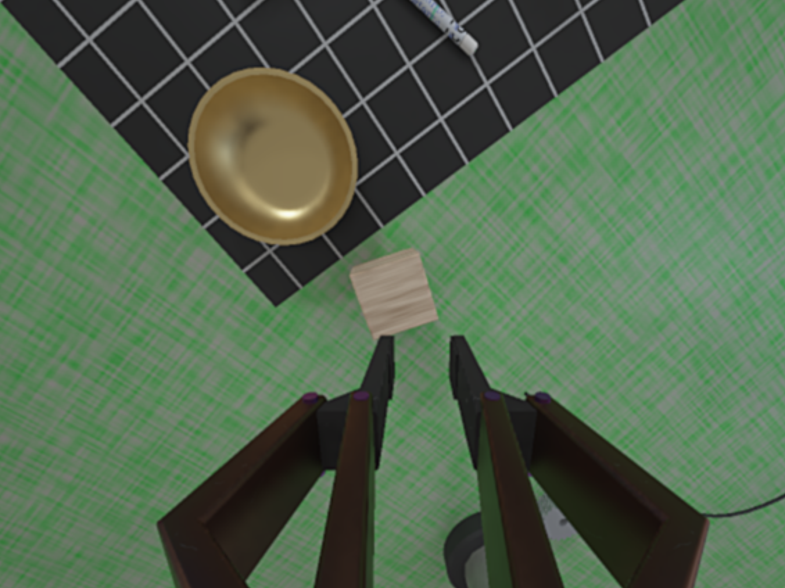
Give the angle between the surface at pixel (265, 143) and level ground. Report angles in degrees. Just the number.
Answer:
0
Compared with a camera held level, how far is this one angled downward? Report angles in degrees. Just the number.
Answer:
78
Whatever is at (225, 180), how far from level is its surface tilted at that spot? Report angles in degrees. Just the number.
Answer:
49
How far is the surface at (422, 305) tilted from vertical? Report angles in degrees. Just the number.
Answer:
90
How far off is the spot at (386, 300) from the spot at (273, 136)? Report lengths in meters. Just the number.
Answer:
0.123
